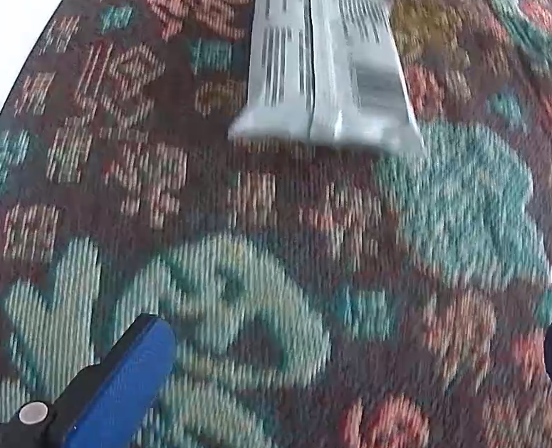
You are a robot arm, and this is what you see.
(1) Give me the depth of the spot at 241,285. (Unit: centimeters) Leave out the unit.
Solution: 14.9
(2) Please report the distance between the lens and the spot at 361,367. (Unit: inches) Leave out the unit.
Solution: 5.6
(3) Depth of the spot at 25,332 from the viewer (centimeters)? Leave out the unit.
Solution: 12.6
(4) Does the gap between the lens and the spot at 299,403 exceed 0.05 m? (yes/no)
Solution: Yes
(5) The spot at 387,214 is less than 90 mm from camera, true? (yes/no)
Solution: No
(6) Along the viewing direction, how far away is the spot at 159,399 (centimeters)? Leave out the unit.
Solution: 12.6
